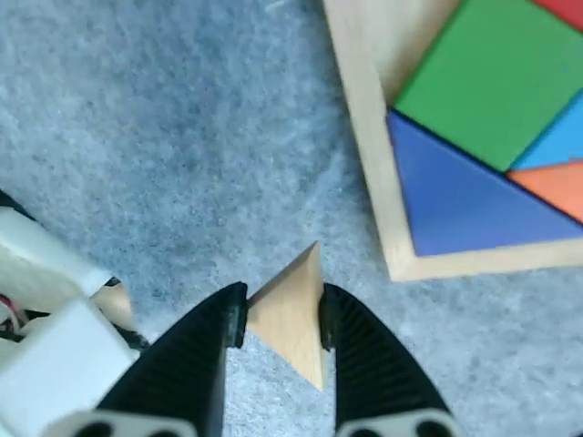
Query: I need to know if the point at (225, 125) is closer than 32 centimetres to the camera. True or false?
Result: true
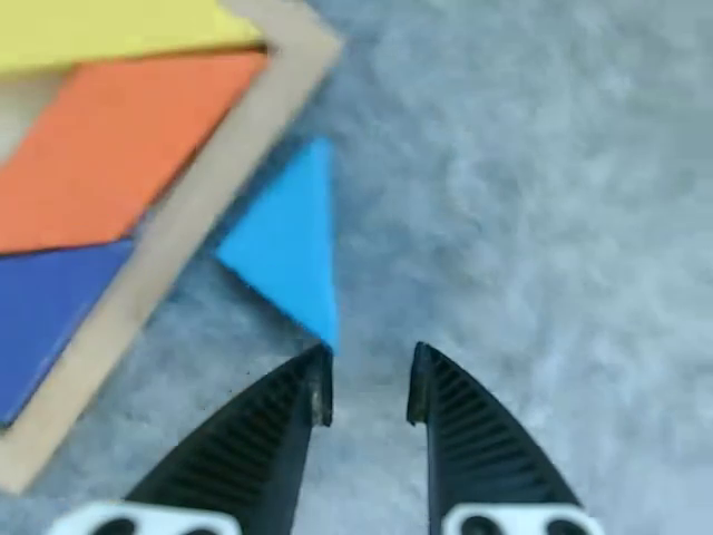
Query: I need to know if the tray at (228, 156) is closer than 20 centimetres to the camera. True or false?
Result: true
